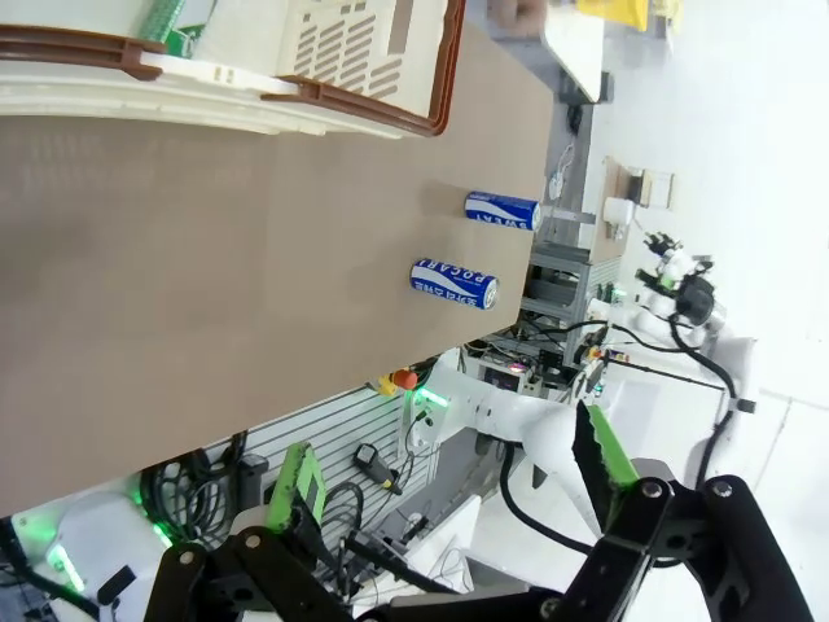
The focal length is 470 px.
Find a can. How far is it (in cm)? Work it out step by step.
Pixel: (464, 285)
Endpoints: (410, 271), (496, 295)
Apparent size = sqrt((496 - 410)^2 + (295 - 271)^2) = 89 px
True size ≈ 13.9 cm
Distance from the camera = focal length * true size / apparent size = 470 * 13.9 / 89 = 73.4 cm
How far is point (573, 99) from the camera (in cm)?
369.5
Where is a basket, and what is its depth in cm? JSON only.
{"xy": [254, 91], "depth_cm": 21.5}
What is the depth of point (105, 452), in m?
0.367
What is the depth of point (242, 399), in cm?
50.5
